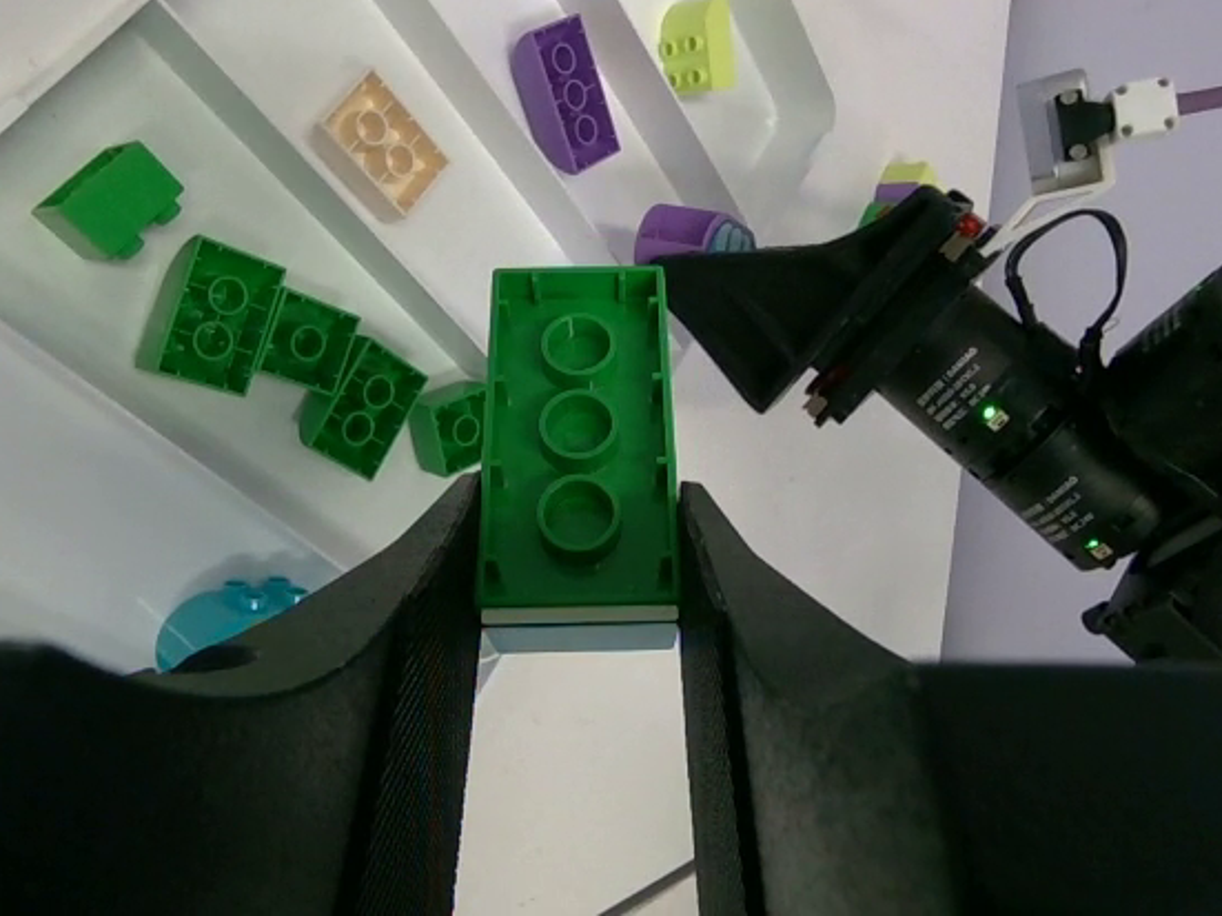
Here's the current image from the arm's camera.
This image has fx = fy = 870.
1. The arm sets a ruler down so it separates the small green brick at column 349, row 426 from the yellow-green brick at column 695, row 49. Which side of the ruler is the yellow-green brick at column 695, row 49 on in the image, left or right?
right
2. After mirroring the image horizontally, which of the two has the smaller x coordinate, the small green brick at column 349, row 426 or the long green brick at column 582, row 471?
the long green brick
